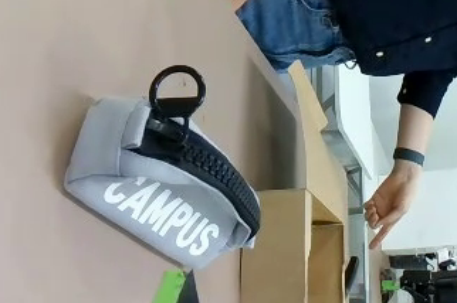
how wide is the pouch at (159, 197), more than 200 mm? no
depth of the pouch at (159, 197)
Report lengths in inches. Maybe 15.9 in.
